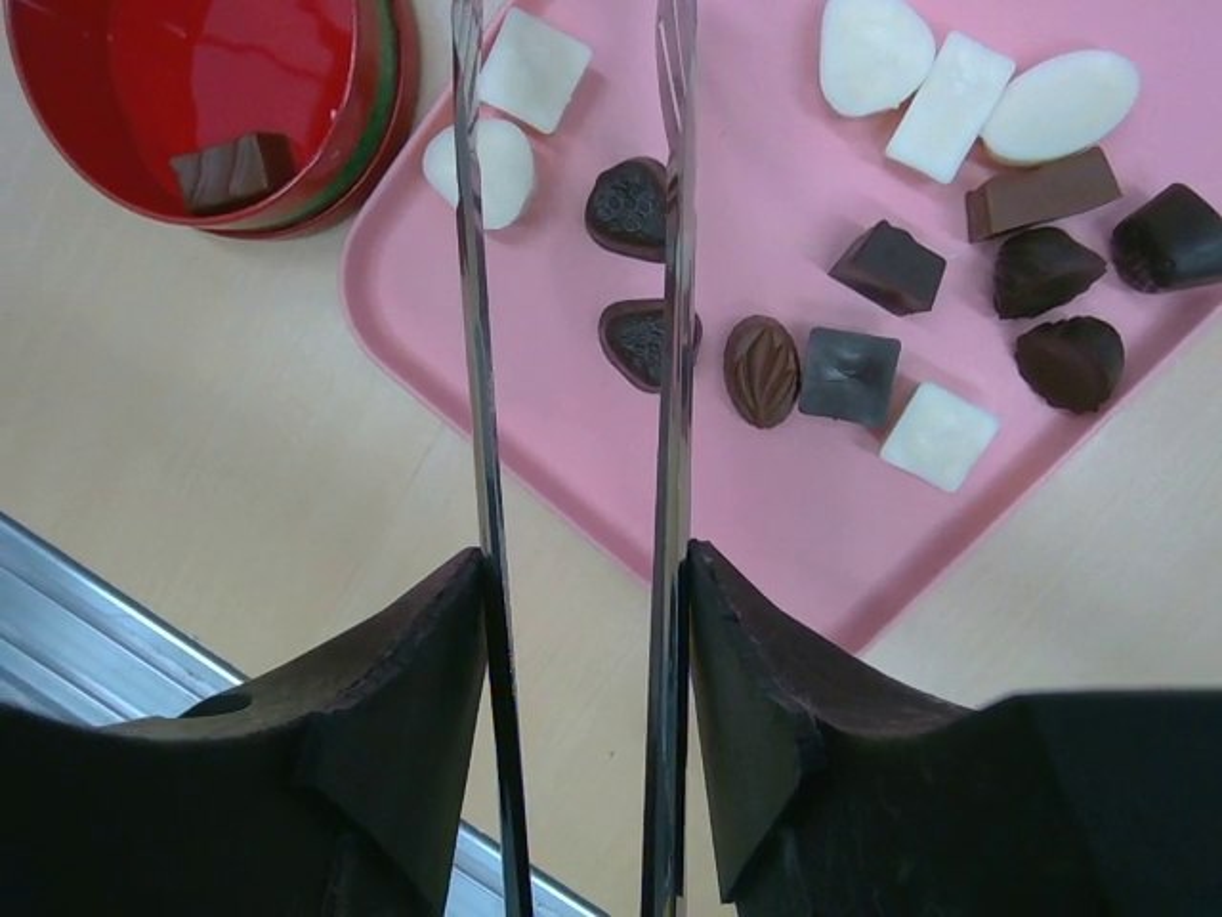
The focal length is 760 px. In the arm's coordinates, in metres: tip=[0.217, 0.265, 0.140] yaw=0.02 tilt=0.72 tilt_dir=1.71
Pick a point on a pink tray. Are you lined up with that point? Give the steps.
Pink tray: pixel (842, 535)
Going straight down, the gripper lands at: (634, 469)
Error right in the image ≈ 0.071 m
Error up in the image ≈ -0.023 m
Image right, in the arm's axes = (cos(yaw), sin(yaw)) = (cos(0.02), sin(0.02)) = (1.000, 0.020)
Image up, in the arm's axes = (-sin(yaw), cos(yaw)) = (-0.020, 1.000)
Move = error right × image right + error up × image up = 0.071 × (1.000, 0.020) + (-0.023) × (-0.020, 1.000) = (0.071, -0.022) m
Target = tip + move = (0.217, 0.265) + (0.071, -0.022) = (0.288, 0.243) m
Distance to move = √(0.071² + (-0.022)²) = 0.074 m
Lined up (within 0.02 m)? 0.074 ≥ 0.02, so no
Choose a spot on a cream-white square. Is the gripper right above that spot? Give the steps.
Cream-white square: pixel (944, 434)
Going straight down, the gripper lands at: (634, 469)
Error right in the image ≈ 0.095 m
Error up in the image ≈ 0.013 m
Image right, in the arm's axes = (cos(yaw), sin(yaw)) = (cos(0.02), sin(0.02)) = (1.000, 0.020)
Image up, in the arm's axes = (-sin(yaw), cos(yaw)) = (-0.020, 1.000)
Move = error right × image right + error up × image up = 0.095 × (1.000, 0.020) + 0.013 × (-0.020, 1.000) = (0.095, 0.015) m
Target = tip + move = (0.217, 0.265) + (0.095, 0.015) = (0.312, 0.280) m
Distance to move = √(0.095² + 0.015²) = 0.096 m
Lined up (within 0.02 m)? 0.096 ≥ 0.02, so no
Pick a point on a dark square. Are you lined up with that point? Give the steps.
Dark square: pixel (850, 367)
Going straight down, the gripper lands at: (634, 469)
Error right in the image ≈ 0.067 m
Error up in the image ≈ 0.034 m
Image right, in the arm's axes = (cos(yaw), sin(yaw)) = (cos(0.02), sin(0.02)) = (1.000, 0.020)
Image up, in the arm's axes = (-sin(yaw), cos(yaw)) = (-0.020, 1.000)
Move = error right × image right + error up × image up = 0.067 × (1.000, 0.020) + 0.034 × (-0.020, 1.000) = (0.066, 0.035) m
Target = tip + move = (0.217, 0.265) + (0.066, 0.035) = (0.283, 0.300) m
Distance to move = √(0.066² + 0.035²) = 0.075 m
Lined up (within 0.02 m)? 0.075 ≥ 0.02, so no
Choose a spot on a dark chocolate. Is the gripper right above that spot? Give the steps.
Dark chocolate: pixel (1165, 247)
Going straight down, the gripper lands at: (634, 469)
Error right in the image ≈ 0.148 m
Error up in the image ≈ 0.065 m
Image right, in the arm's axes = (cos(yaw), sin(yaw)) = (cos(0.02), sin(0.02)) = (1.000, 0.020)
Image up, in the arm's axes = (-sin(yaw), cos(yaw)) = (-0.020, 1.000)
Move = error right × image right + error up × image up = 0.148 × (1.000, 0.020) + 0.065 × (-0.020, 1.000) = (0.147, 0.068) m
Target = tip + move = (0.217, 0.265) + (0.147, 0.068) = (0.364, 0.333) m
Distance to move = √(0.147² + 0.068²) = 0.162 m
Lined up (within 0.02 m)? 0.162 ≥ 0.02, so no
